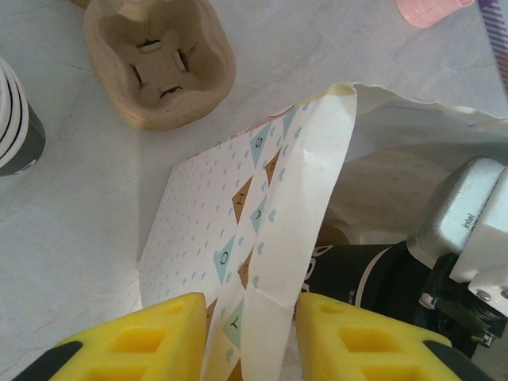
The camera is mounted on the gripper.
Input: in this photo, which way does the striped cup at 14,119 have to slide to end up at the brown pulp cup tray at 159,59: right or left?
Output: right
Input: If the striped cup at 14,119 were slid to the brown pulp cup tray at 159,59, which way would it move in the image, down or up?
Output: up
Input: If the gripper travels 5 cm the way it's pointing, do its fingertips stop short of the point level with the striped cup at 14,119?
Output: yes
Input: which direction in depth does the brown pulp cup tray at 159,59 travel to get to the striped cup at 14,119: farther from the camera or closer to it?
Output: closer
